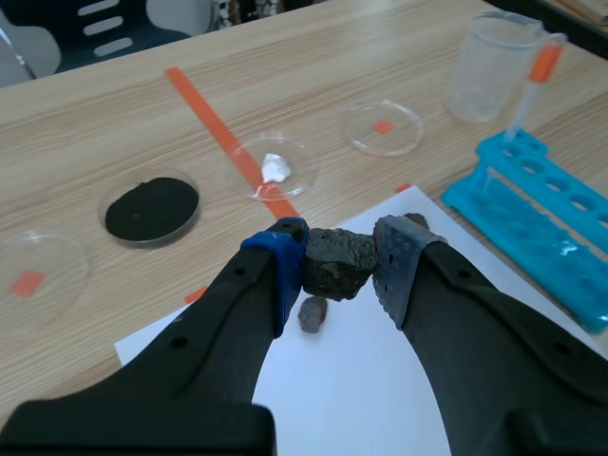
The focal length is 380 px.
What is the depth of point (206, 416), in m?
0.052
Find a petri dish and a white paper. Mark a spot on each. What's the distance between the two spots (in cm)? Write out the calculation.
Petri dish: at (381, 128), depth ≈ 42.0 cm
White paper: at (347, 391), depth ≈ 25.3 cm
Difference across the image ≈ 23.3 cm
Depth difference = 42.0 - 25.3 = 16.7 cm
Total distance = √(difference across the image² + depth difference²) = √(23.3² + 16.7²) = 28.7 cm
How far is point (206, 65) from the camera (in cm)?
48.9
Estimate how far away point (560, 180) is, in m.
0.282
